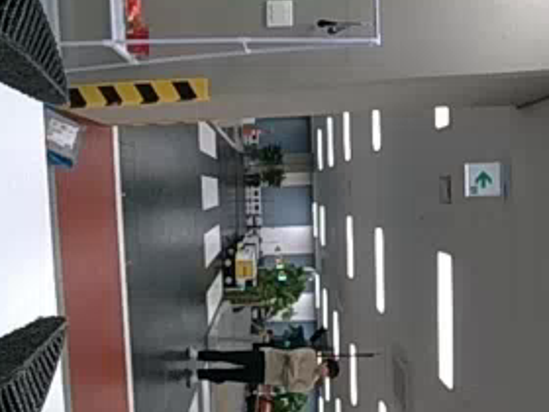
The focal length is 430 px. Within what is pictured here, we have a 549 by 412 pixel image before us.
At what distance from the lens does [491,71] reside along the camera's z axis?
2029mm

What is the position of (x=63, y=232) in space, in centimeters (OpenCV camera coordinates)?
(-110.9, 13.9, 213.6)

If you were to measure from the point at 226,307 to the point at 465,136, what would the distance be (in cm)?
596.0

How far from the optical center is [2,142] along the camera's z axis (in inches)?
17.61

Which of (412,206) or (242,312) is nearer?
(412,206)

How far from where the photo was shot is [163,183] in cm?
436.0

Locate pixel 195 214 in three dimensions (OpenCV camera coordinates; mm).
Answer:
(-1168, 129, 6124)

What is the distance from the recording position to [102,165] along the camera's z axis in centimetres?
272.4

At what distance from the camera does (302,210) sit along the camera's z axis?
32.841 ft

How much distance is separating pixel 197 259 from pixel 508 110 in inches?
171.43

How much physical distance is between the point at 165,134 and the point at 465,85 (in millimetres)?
3137

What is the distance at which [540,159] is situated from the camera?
2673mm

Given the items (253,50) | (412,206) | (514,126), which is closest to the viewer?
(253,50)

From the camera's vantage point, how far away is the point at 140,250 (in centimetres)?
346.0

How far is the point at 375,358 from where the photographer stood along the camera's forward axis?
695.0 centimetres

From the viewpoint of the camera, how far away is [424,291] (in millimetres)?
4707

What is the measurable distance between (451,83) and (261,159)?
778.5cm

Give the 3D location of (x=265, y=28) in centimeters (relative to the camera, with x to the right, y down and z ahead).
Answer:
(-4.6, -84.5, 202.9)

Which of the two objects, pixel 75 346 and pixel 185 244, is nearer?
pixel 75 346

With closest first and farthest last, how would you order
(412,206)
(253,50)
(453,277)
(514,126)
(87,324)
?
1. (253,50)
2. (87,324)
3. (514,126)
4. (453,277)
5. (412,206)

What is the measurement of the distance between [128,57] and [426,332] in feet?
13.535

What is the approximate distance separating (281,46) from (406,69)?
23.24 inches

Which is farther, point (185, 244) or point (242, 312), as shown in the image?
point (242, 312)
